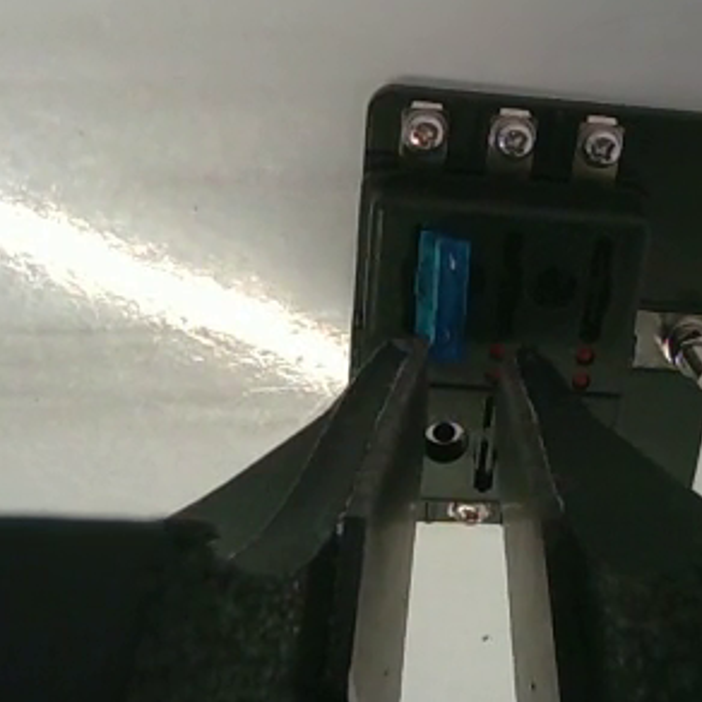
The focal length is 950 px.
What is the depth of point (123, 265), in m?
0.171
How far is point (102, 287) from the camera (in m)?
0.172
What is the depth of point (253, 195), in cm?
16.9
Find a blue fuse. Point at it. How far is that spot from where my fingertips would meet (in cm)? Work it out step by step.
Where the fingertips would meet: pixel (442, 363), depth ~ 14.9 cm
Blue fuse: pixel (441, 289), depth ~ 15.5 cm
Ahead = object depth - fingertip depth = 15.5 - 14.9 = 0.6 cm
Right of the fingertips ~ 0.0 cm
Down from the fingertips ~ -1.1 cm
Total distance = sqrt(ahead**2 + right**2 + down**2) = sqrt(0.6**2 + 0.0**2 + (-1.1)**2) = 1.3 cm
